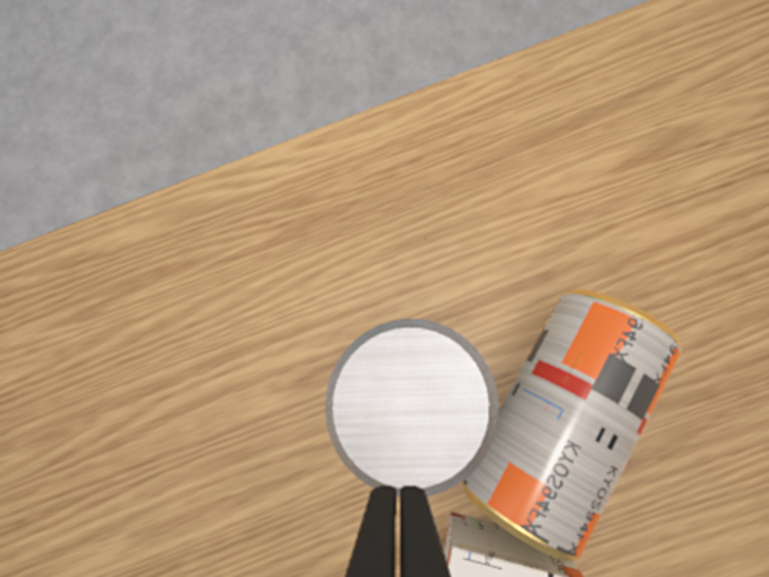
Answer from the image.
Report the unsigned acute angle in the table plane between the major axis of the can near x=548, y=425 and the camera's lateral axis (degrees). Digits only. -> 60
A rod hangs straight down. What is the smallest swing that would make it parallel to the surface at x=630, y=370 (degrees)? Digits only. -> 77
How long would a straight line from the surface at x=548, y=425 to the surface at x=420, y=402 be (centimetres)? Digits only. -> 8.3
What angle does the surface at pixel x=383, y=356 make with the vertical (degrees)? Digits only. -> 90
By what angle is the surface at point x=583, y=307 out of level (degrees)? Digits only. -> 46
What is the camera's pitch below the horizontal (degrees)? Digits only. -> 78
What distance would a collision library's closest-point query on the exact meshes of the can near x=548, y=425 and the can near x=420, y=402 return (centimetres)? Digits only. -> 0.6
